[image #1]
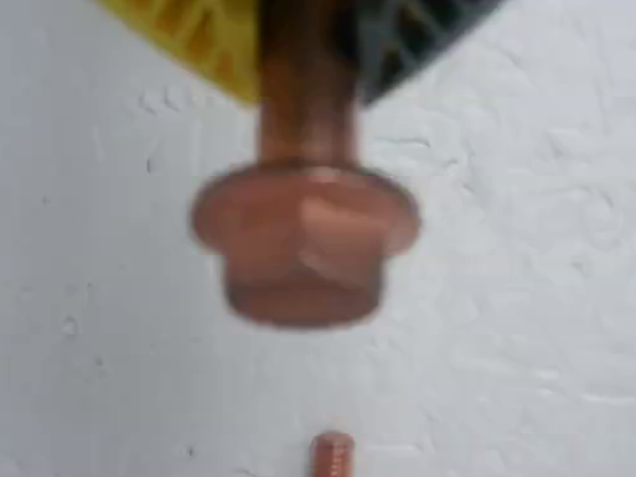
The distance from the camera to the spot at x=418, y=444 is 24 centimetres.
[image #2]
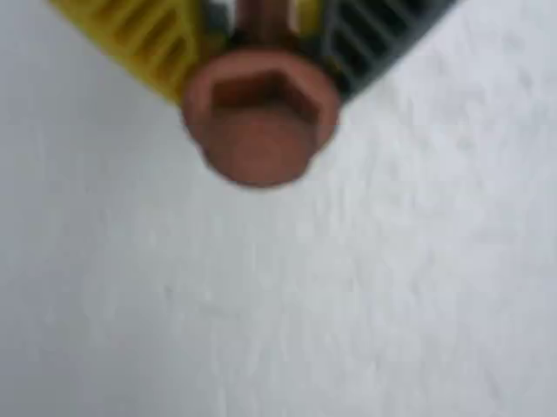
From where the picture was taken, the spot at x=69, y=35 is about 23 centimetres away.
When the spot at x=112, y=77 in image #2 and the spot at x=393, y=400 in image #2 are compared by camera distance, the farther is the spot at x=393, y=400 in image #2.
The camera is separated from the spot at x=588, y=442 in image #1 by 24 centimetres.
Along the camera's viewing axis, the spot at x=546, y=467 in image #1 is 24 centimetres out.
